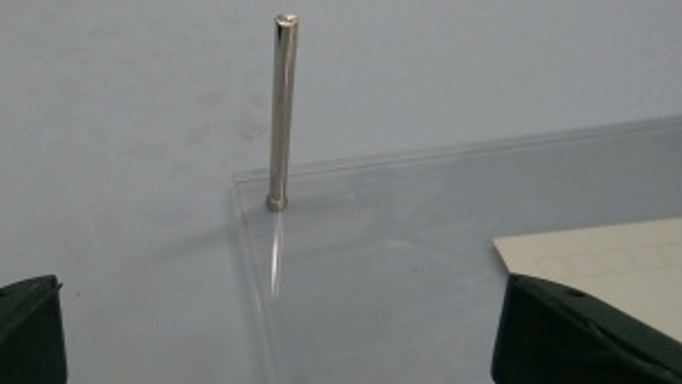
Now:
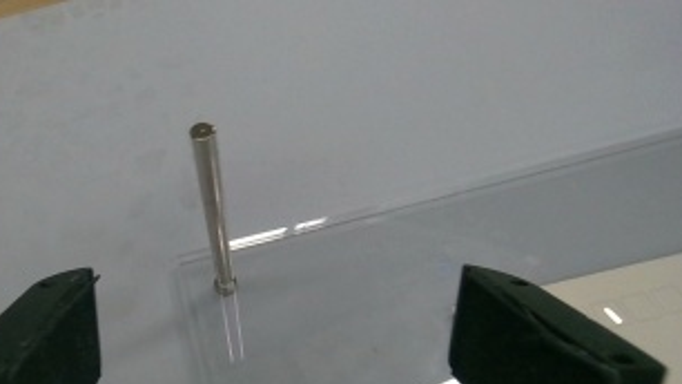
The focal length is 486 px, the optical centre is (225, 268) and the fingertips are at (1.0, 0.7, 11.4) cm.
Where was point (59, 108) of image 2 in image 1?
[127, 49]
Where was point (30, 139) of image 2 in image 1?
[98, 72]
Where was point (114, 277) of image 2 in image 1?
[171, 190]
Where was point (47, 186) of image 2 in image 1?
[111, 112]
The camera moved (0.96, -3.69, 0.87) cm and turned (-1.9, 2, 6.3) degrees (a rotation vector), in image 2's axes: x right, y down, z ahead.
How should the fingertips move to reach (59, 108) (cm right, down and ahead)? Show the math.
Same point in image 1: (127, 49)
Lens distortion: small
Without the rotation = (127, 49) rotated by (1.9, -2, -6.3) degrees = (83, 41)
Parallax in y = 41 - 108 = -67 px
Pixels from centre = 41 - 268 = -227 px
Depth = (focal length · move down - pixels from centre · move ahead) / parallax = (486 · (-3.69) - (-227) · 0.87) / (-67) = (-1793.34 - (-197.49)) / (-67) = -1595.85 / (-67) = 23.8 cm
Right of the camera = (x - centre x) · depth / focal length = (59 - 225) · 23.8 / 486 = -8.1 cm
Down from the camera = (y - centre y) · depth / focal length = (108 - 268) · 23.8 / 486 = -7.8 cm
Offset = (right, down, depth) - fingertips = (-8.1, -7.8, 23.8) - (1.0, 0.7, 11.4) = (-9.1, -8.5, 12.4) cm
Would closing now pinch that exact spot? no
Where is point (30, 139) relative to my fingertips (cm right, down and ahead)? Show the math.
Same point in image 1: (98, 72)
Lens distortion: small
Without the rotation = (98, 72) rotated by (1.9, -2, -6.3) degrees = (56, 67)
Parallax in y = 67 - 139 = -72 px
Pixels from centre = 67 - 268 = -201 px
Depth = (focal length · move down - pixels from centre · move ahead) / parallax = (486 · (-3.69) - (-201) · 0.87) / (-72) = (-1793.34 - (-174.87)) / (-72) = -1618.47 / (-72) = 22.5 cm
Right of the camera = (x - centre x) · depth / focal length = (30 - 225) · 22.5 / 486 = -9.0 cm
Down from the camera = (y - centre y) · depth / focal length = (139 - 268) · 22.5 / 486 = -6.0 cm
Offset = (right, down, depth) - fingertips = (-9.0, -6.0, 22.5) - (1.0, 0.7, 11.4) = (-10.0, -6.7, 11.1) cm
Would closing now pinch that exact spot? no
